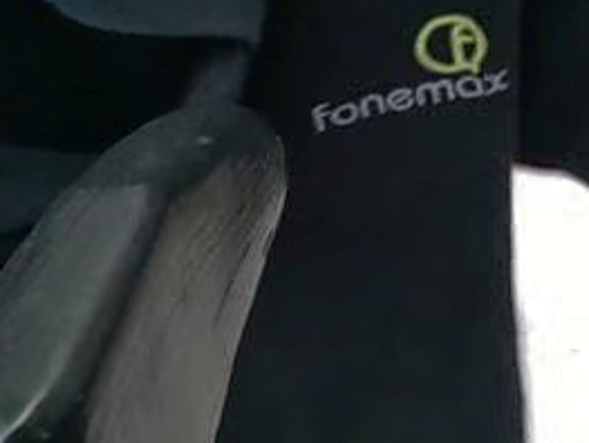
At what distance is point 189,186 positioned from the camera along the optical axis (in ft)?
0.247

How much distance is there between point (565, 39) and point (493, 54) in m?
0.040

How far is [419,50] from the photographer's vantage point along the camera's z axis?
27.8 centimetres

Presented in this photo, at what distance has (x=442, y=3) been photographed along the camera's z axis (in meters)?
0.268

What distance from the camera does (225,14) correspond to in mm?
216

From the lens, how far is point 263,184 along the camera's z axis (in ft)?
0.309

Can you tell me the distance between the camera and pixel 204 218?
77 mm

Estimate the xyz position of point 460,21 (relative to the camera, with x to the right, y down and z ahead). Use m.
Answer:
(0.051, -0.062, 0.274)

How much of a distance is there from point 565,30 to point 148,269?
0.888 feet

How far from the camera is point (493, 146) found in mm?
313

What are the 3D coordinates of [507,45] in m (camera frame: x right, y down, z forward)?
(0.069, -0.057, 0.286)

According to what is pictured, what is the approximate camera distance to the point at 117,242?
6.8cm

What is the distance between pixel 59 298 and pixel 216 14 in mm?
159

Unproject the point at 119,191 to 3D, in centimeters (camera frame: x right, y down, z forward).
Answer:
(-1.4, -0.2, 7.3)

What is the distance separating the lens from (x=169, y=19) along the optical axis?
210mm
